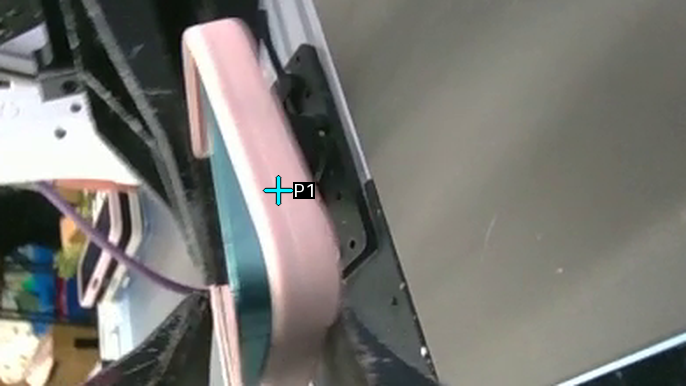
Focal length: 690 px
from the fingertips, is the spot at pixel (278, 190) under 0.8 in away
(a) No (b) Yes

(a)

